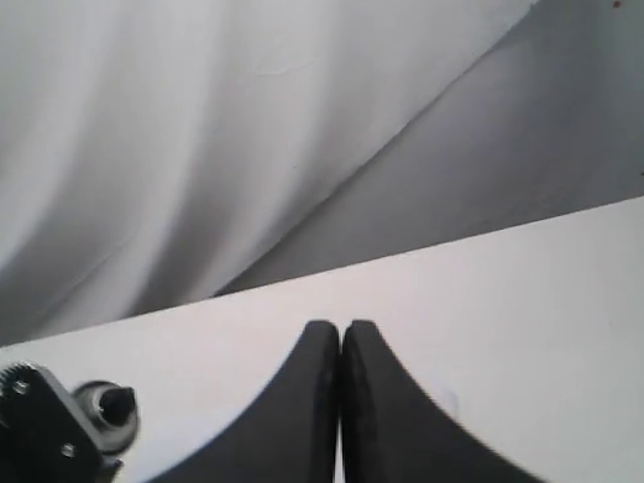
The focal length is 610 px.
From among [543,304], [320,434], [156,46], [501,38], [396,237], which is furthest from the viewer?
[396,237]

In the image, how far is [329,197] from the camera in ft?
3.540

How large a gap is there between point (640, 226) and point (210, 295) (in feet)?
2.802

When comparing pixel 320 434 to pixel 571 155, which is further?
pixel 571 155

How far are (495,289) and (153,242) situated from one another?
0.765 meters

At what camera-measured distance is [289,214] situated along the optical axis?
43.29 inches

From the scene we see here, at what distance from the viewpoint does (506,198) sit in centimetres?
100.7

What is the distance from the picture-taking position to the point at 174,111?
3.417 ft

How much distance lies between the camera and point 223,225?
3.766 ft

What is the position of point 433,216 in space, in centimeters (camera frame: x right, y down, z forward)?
(19.4, -4.3, 106.0)

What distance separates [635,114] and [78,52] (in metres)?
0.888

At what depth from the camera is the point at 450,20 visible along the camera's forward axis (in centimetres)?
88.5

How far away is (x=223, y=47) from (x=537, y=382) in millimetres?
730

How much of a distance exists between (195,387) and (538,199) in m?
0.628

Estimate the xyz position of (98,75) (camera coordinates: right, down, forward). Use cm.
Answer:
(-37.9, -28.1, 103.9)

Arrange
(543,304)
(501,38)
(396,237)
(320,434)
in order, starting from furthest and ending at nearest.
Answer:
(396,237), (501,38), (543,304), (320,434)

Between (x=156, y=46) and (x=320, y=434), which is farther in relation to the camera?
(x=156, y=46)

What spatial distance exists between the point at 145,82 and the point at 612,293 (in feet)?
2.641

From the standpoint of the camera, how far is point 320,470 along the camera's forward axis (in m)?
0.067

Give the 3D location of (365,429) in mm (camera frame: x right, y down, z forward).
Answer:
(6, 24, 78)

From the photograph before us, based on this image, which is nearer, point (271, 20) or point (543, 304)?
point (543, 304)

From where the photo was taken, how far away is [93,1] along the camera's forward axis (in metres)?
0.984

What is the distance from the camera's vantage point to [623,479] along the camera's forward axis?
37.7 centimetres
